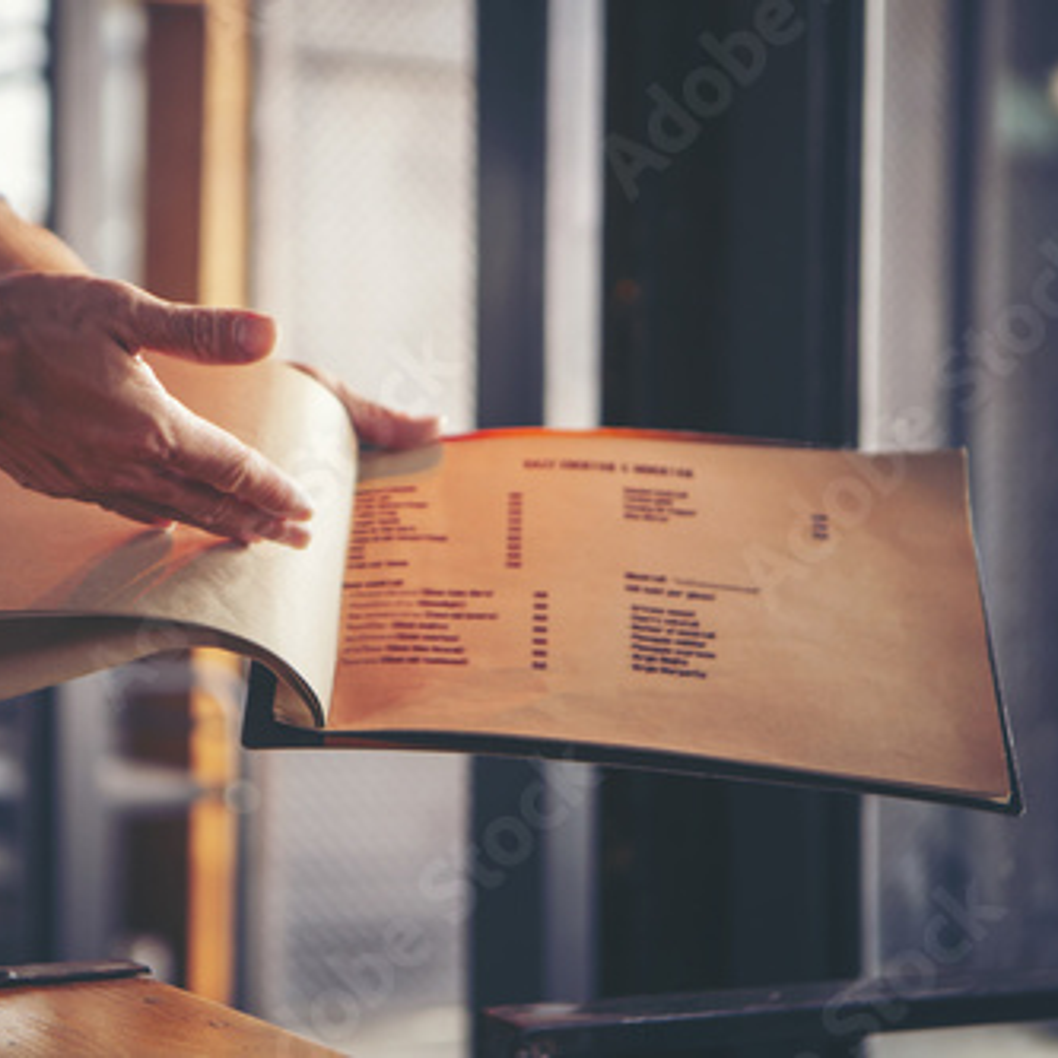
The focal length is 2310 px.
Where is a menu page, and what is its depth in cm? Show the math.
Location: (678, 605)
Opposite edges: (347, 567), (983, 637)
Apparent size = √((983 - 347)² + (637 - 567)²) = 640 px
True size ≈ 27.0 cm
Depth = focal length × true size / apparent size = 2310 × 27.0 / 640 = 97.5 cm
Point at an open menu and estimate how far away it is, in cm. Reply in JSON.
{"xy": [417, 602], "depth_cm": 100.1}
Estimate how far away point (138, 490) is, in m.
0.97
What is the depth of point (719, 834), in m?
1.32
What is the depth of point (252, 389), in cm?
104.5
